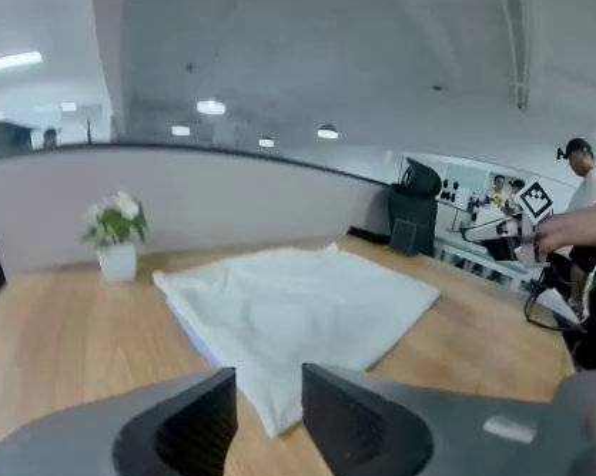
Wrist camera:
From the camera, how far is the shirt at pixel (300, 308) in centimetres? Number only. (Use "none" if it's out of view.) 33.0
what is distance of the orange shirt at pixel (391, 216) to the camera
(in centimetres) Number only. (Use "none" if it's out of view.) none
